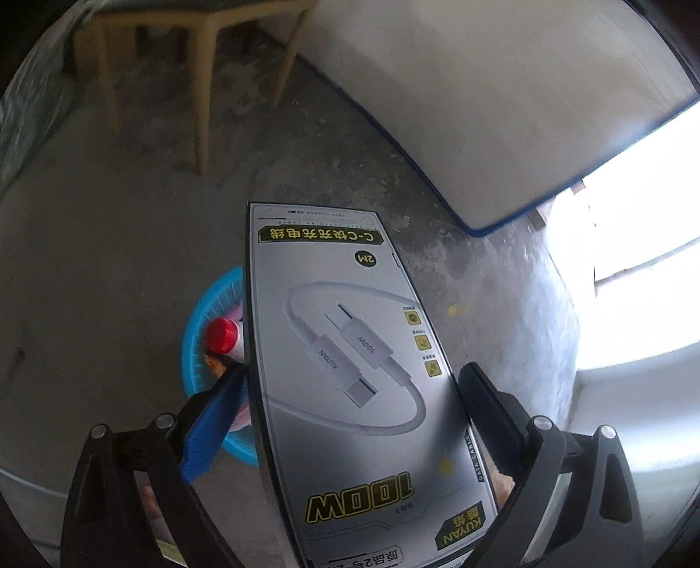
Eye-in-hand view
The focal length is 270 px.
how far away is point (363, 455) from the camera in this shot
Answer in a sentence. The picture puts point (363, 455) at a depth of 3 in.
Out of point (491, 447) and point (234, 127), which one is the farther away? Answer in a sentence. Of the two, point (491, 447) and point (234, 127), the farther is point (234, 127).
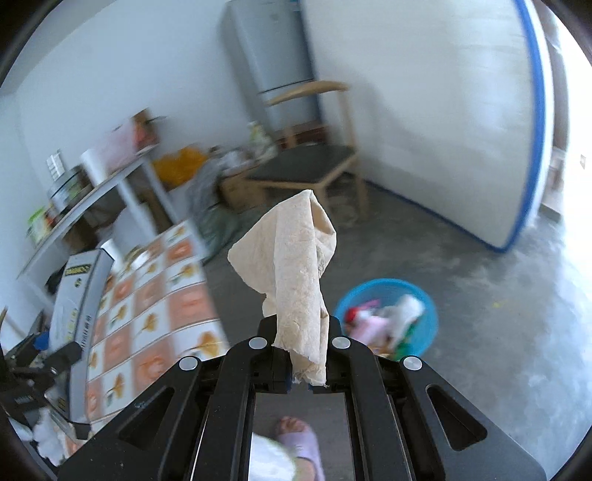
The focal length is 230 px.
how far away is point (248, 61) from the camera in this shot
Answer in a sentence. The picture puts point (248, 61) at a depth of 48 in.
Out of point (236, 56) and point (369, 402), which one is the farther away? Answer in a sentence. Of the two, point (236, 56) and point (369, 402), the farther is point (236, 56).
